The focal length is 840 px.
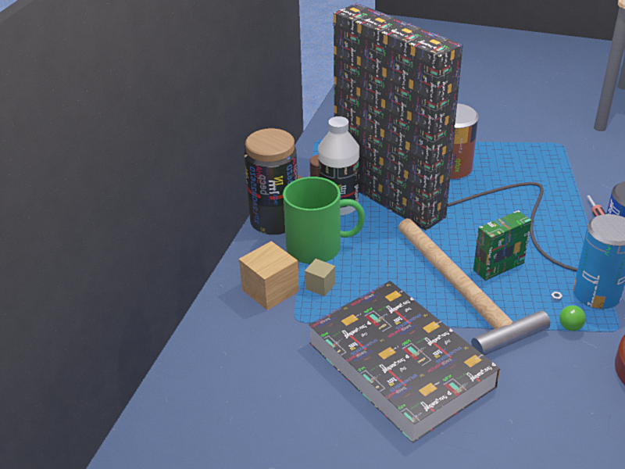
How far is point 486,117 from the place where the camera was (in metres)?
1.589

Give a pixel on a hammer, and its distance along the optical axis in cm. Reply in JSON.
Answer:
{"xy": [476, 298], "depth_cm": 116.7}

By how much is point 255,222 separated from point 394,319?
310 mm

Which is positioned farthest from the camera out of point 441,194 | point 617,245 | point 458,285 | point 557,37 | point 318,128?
point 557,37

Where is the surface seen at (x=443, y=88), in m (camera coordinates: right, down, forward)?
(0.183, -0.203, 1.178)

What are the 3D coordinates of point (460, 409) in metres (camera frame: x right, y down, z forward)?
(0.183, 0.217, 1.043)

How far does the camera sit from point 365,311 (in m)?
1.134

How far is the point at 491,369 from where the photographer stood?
104.8cm

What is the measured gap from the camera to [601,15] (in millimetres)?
1802

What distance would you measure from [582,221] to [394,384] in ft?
1.604

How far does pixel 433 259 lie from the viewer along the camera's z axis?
124.0 cm

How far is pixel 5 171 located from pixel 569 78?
112.8 centimetres

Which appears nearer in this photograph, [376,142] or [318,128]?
[376,142]

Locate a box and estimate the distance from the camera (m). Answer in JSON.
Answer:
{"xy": [398, 109], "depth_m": 1.244}

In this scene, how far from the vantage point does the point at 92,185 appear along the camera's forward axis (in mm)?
1282

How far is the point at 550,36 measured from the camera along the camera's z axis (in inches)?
72.92

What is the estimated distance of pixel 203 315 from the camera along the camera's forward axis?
118.7cm

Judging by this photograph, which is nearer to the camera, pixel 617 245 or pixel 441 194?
pixel 617 245

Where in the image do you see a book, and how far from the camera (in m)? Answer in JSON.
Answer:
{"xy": [403, 359], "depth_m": 1.064}

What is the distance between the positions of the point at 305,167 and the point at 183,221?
0.297m

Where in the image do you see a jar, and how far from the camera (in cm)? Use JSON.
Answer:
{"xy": [269, 177], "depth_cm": 125.1}
